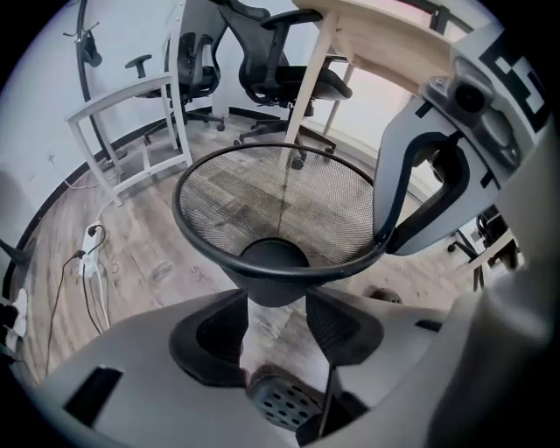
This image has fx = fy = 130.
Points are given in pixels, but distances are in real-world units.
Q: What's the as-the-crow-flies distance from pixel (185, 150) to pixel (391, 154)?
A: Approximately 0.701 metres
Q: What's the as-the-crow-flies distance from pixel (271, 119) to pixel (394, 270)?
A: Approximately 1.569 metres
Q: What's the as-the-crow-flies distance from pixel (251, 113) to pixel (238, 266)?
A: Approximately 1.727 metres
